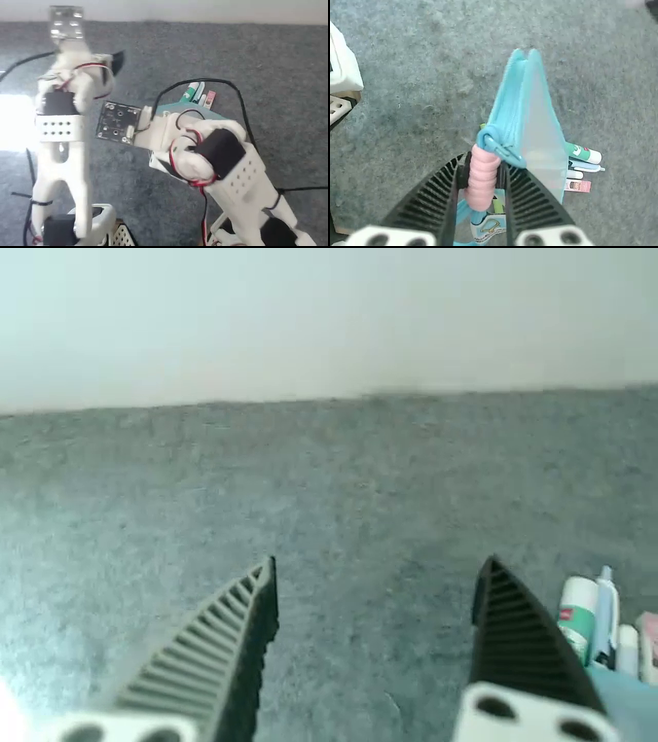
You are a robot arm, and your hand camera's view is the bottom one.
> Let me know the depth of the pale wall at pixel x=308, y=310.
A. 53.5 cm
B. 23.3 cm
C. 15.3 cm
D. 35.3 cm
D.
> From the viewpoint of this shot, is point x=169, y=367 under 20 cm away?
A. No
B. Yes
A.
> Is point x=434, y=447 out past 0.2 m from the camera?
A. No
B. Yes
B.
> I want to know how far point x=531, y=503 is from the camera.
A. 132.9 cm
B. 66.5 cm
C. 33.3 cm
C.
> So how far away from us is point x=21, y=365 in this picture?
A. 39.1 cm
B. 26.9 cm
A.
